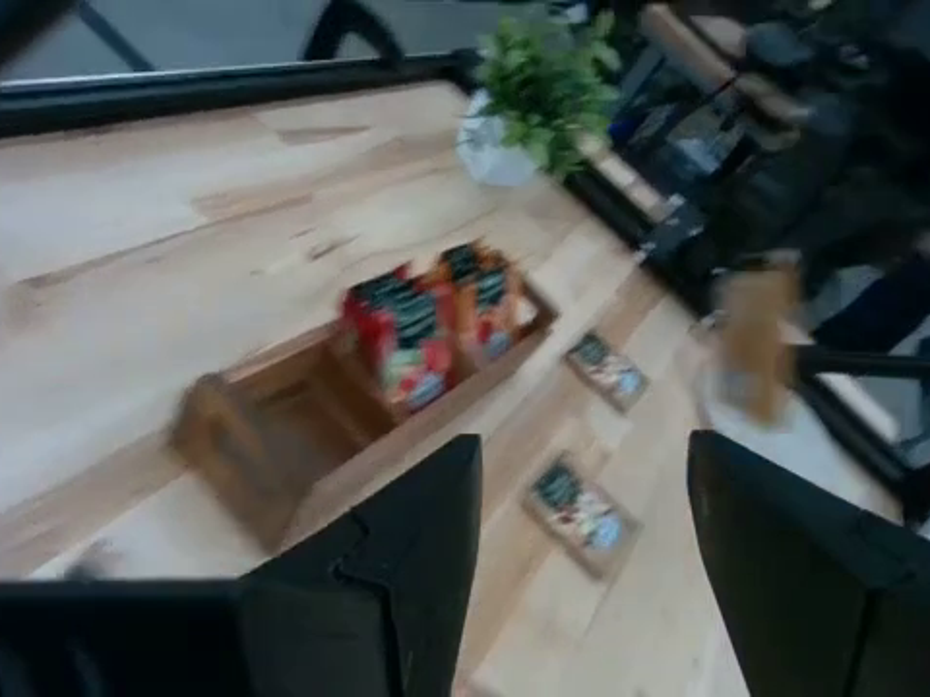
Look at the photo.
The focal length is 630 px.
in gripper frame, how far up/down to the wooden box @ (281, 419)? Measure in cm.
down 9.5 centimetres

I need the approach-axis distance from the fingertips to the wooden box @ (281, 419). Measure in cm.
21.4 centimetres

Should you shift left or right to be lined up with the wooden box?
left

